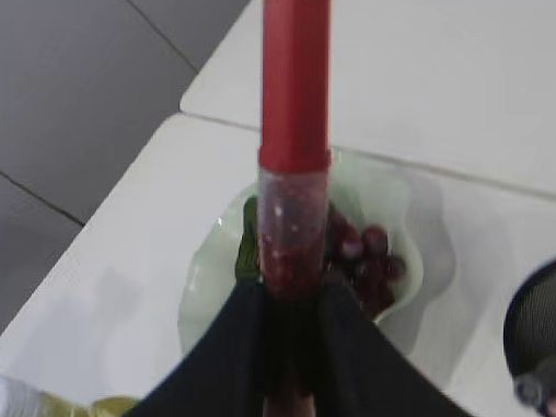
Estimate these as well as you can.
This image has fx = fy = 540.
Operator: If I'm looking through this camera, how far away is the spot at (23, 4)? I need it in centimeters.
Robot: 95.9 cm
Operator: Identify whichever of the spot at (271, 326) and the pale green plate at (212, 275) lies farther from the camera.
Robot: The pale green plate at (212, 275)
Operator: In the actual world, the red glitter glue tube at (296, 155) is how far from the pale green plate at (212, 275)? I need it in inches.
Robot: 16.2 in
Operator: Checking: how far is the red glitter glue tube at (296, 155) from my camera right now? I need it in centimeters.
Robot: 9.2 cm
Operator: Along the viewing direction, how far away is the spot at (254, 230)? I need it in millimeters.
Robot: 445 mm
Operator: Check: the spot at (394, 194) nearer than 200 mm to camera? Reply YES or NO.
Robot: NO
